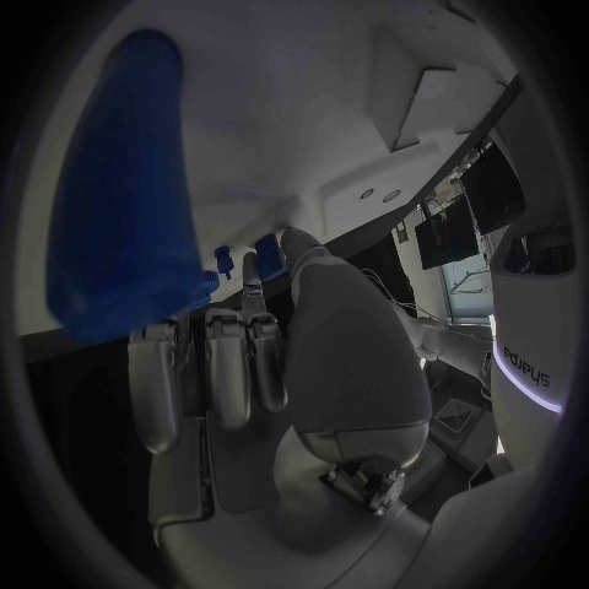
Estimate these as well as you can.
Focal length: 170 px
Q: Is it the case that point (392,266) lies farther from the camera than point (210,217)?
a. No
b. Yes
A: b
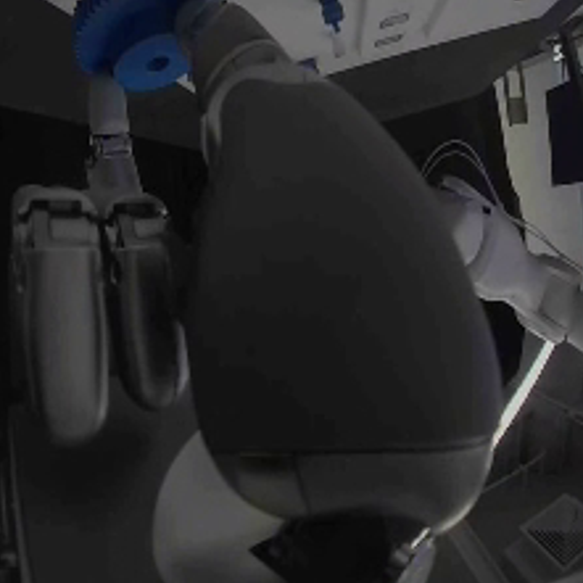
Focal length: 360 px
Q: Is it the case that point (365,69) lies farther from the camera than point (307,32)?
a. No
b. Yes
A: b
